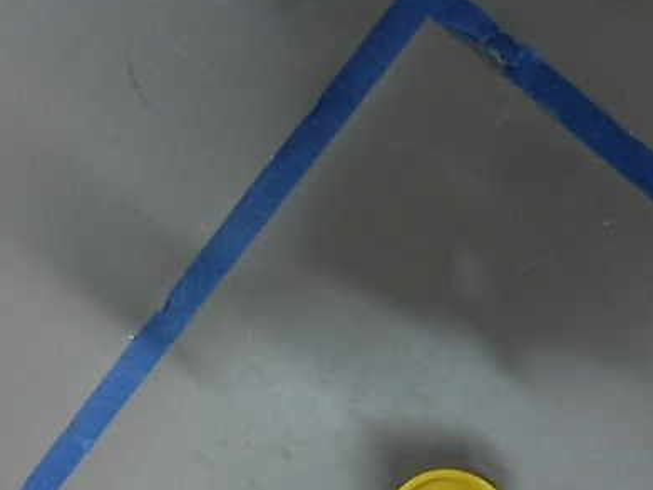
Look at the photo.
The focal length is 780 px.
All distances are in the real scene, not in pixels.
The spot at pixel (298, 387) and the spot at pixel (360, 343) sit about 0.9 in from each other.
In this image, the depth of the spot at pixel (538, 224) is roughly 8.8 in.
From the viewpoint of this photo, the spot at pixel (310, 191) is 8.9 in away.
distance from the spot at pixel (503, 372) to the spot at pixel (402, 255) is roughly 1.8 in
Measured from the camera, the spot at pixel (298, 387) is 9.2 in away.
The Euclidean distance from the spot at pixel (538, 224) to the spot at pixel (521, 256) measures 0.4 in.
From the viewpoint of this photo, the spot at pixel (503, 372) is 9.1 in away.
